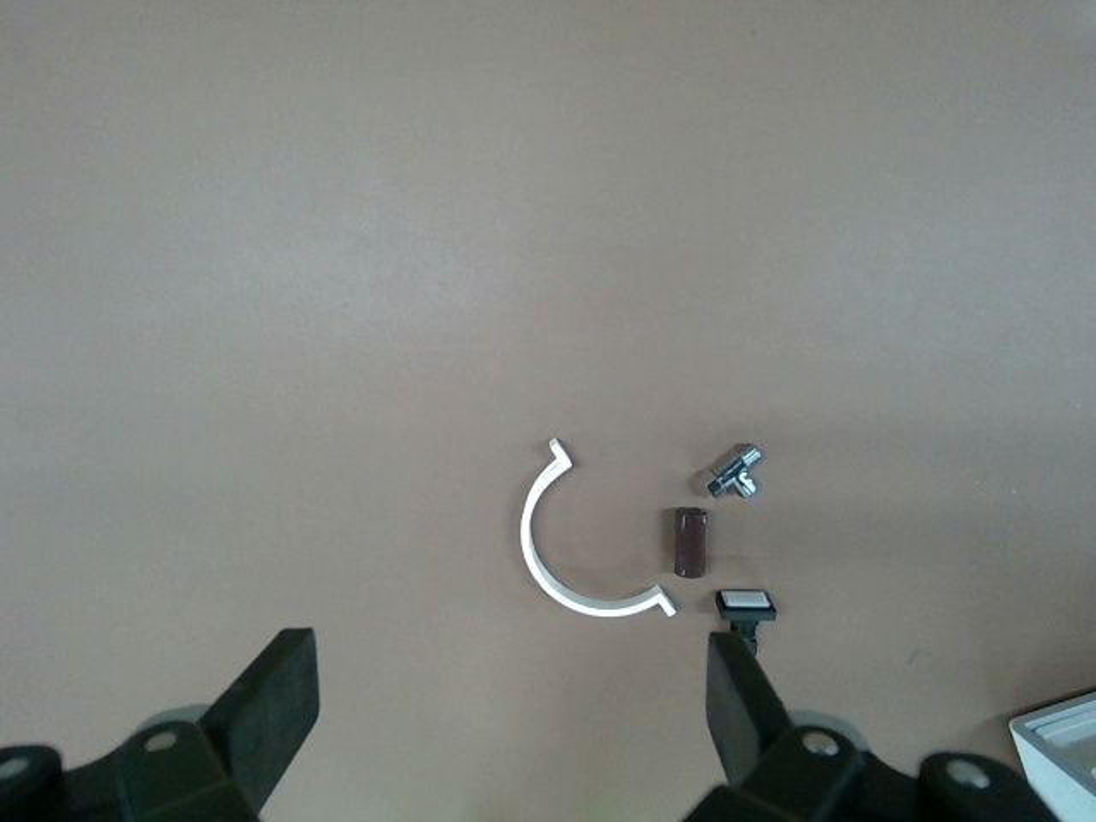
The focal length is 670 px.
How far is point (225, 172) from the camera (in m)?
0.61
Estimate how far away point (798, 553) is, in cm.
63.7
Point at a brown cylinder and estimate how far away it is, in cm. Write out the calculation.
Location: (690, 521)
Edge pixels: (690, 507), (690, 577)
Span in pixels = 577 - 507 = 70 px
Actual span ≈ 6.5 cm
Distance from the camera = focal length × actual span / span in pixels = 670 × 6.5 / 70 = 62.2 cm
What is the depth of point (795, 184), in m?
0.59
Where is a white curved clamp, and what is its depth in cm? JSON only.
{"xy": [653, 598], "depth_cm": 62.6}
